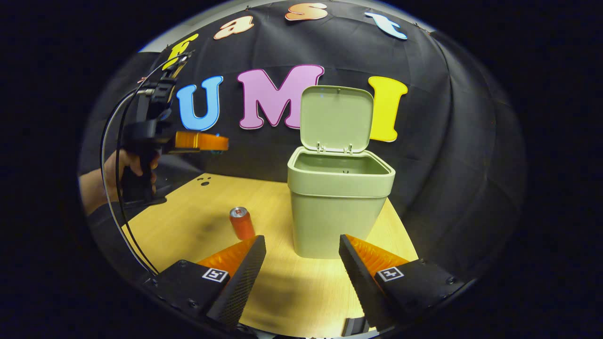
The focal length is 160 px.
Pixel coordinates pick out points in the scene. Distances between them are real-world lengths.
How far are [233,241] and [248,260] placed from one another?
15.83 inches

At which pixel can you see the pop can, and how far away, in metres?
(241, 222), 0.381 metres

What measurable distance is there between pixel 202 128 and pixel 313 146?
22.96 inches

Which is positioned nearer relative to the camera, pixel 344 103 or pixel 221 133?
pixel 344 103

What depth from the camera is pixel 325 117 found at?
0.368 meters

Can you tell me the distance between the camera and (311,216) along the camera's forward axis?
11.15 inches

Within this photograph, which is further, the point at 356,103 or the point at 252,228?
the point at 252,228

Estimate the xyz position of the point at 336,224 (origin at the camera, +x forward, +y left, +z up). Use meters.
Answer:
(0.288, -0.071, -0.116)

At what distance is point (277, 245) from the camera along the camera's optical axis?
41.1 cm

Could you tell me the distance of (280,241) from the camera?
0.426 metres

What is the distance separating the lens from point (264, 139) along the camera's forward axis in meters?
0.632

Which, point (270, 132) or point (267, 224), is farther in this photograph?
point (270, 132)

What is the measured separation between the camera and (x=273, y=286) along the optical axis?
268mm

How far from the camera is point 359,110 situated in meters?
0.343

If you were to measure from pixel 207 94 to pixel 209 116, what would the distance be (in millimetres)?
126

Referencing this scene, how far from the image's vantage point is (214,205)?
57.8cm

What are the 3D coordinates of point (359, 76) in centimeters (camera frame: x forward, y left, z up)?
(41.1, -20.9, 40.7)

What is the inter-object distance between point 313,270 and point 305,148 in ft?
1.262
